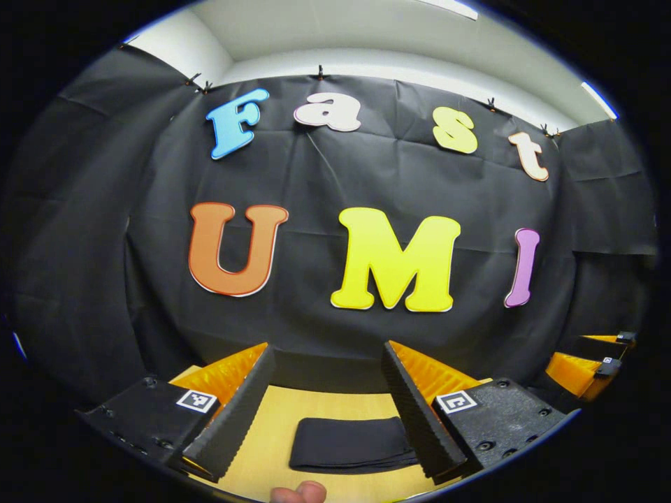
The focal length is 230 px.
In the real scene, the spot at column 361, row 200 and the spot at column 407, row 141 are separated by 29 cm, point to point.
From the viewpoint of this photo, the spot at column 484, row 245 is 55 cm away.
The spot at column 361, row 200 lies at roughly 57 cm from the camera.
From the viewpoint of this photo, the spot at column 442, row 103 is 62 cm away.
Going straight from the spot at column 442, row 103 to the spot at column 163, row 339 covers 142 cm.
The spot at column 163, row 339 is at a depth of 54 cm.
In this image, the depth of the spot at column 407, row 141 is roughly 60 cm.
From where the picture was taken, the spot at column 430, row 257 is about 55 cm away.
